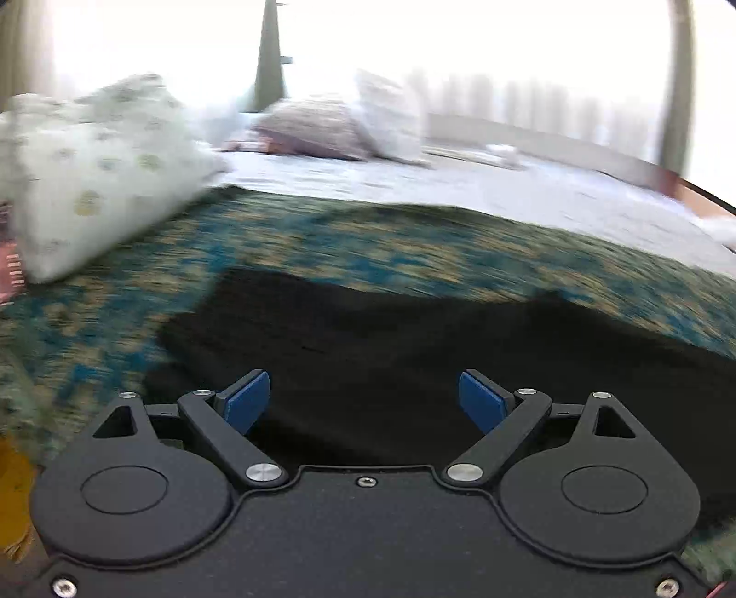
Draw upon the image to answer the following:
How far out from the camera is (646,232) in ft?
2.228

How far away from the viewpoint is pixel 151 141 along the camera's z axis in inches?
19.94

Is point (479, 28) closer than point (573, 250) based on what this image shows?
No

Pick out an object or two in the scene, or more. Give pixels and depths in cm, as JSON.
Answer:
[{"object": "pale sheet", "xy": [506, 189], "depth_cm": 84.1}, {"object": "white spotted pillow", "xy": [101, 170], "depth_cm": 39.8}]

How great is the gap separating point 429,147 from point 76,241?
48.06 inches

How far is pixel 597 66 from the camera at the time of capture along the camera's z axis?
1134mm

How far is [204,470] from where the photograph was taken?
0.184 ft

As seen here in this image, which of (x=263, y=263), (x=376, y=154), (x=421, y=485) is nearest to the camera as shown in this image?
(x=421, y=485)

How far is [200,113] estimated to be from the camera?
4.190ft

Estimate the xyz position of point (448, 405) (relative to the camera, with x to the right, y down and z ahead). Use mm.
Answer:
(60, 84, 237)

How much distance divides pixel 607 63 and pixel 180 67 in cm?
201.1

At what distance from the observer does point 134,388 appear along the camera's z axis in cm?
23.7

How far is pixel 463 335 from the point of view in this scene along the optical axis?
0.298m

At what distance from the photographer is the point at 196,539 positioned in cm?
3.9

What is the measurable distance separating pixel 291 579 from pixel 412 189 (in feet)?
2.564

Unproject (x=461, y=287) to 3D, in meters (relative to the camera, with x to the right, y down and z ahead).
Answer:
(0.113, -0.002, 0.399)

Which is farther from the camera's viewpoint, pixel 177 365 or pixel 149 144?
pixel 149 144

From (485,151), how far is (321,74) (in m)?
0.915
